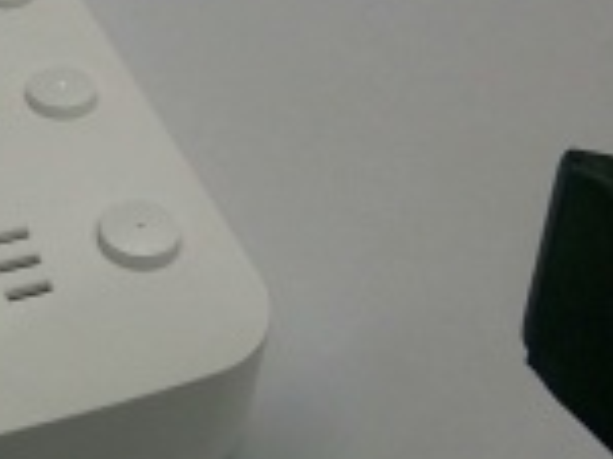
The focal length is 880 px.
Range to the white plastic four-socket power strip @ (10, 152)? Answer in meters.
About 0.166 m from the camera.
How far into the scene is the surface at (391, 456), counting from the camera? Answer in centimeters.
The depth is 17.5 cm.
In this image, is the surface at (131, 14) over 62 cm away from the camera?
No.
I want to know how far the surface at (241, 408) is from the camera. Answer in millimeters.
The depth is 157 mm.
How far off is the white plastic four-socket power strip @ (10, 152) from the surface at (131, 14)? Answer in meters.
0.110 m or so.
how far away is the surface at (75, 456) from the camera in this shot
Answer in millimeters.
Roughly 138 mm from the viewpoint.
